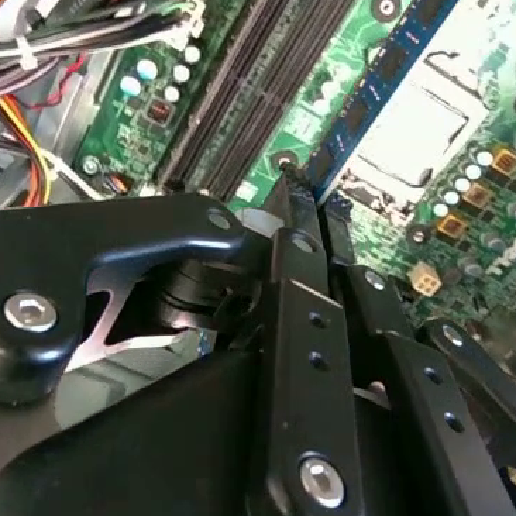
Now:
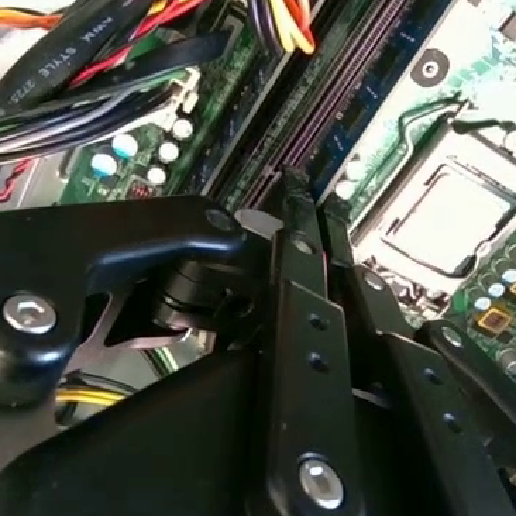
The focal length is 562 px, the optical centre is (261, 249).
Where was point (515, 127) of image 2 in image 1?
[460, 57]
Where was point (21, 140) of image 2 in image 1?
[77, 37]
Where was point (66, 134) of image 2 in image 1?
[109, 36]
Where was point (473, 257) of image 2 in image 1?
[430, 169]
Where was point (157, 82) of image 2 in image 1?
[172, 8]
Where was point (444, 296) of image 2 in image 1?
[410, 205]
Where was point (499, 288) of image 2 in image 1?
[454, 196]
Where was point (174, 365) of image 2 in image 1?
hidden
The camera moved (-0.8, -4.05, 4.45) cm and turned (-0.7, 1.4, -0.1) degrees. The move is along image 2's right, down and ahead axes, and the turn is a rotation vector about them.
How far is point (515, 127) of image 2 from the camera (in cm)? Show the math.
Match in image 1: (460, 57)
Lens distortion: small
Corrected for the turn = (460, 57) rotated by (0.7, -1.4, 0.1) degrees = (446, 51)
Shift in y = 51 - 127 = -76 px
Pixels from centre = 51 - 249 = -198 px
Depth = (focal length * move down - pixels from centre * move ahead) / shift = (562 * (-4.05) - (-198) * 4.45) / (-76) = (-2276.1 - (-881.1)) / (-76) = -1395 / (-76) = 18.4 cm
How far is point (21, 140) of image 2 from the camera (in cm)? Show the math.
Match in image 1: (77, 37)
Lens distortion: small
Corrected for the turn = (77, 37) rotated by (0.7, -1.4, 0.1) degrees = (61, 27)
Shift in y = 27 - 140 = -113 px
Pixels from centre = 27 - 249 = -222 px
Depth = (focal length * move down - pixels from centre * move ahead) / shift = (562 * (-4.05) - (-222) * 4.45) / (-113) = (-2276.1 - (-987.9)) / (-113) = -1288.2 / (-113) = 11.4 cm
